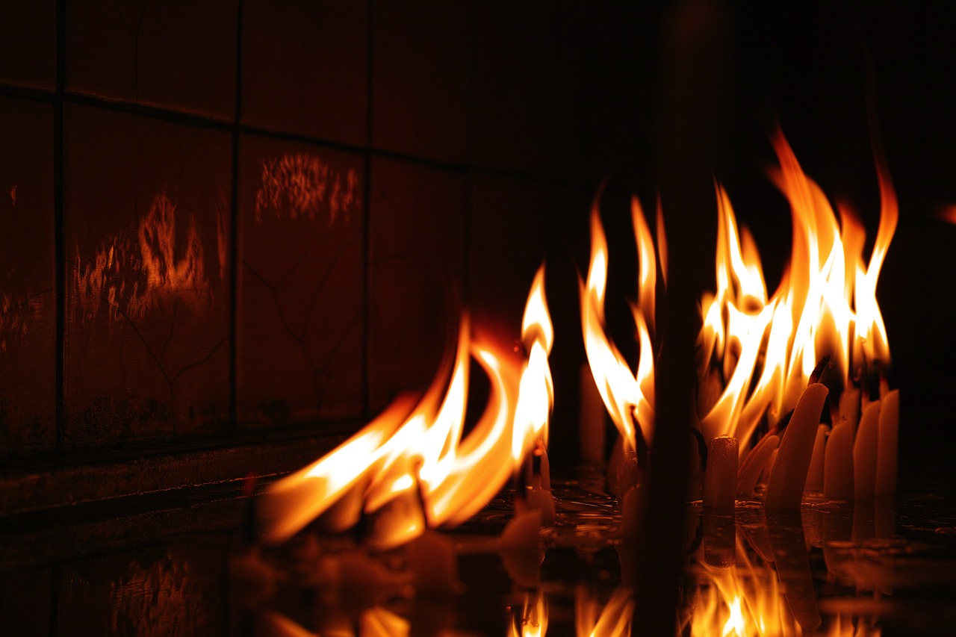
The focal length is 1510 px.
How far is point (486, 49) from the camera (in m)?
1.184
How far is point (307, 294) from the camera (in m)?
1.034
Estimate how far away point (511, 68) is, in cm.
121.3
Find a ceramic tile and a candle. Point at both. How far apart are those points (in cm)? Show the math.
Ceramic tile: pixel (144, 278), depth ≈ 93.0 cm
Candle: pixel (796, 449), depth ≈ 82.2 cm
Offset in the image plane ≈ 39.0 cm
Depth offset = 93.0 - 82.2 = 10.8 cm
Total distance = √(offset in the image plane² + depth offset²) = √(39.0² + 10.8²) = 40.5 cm
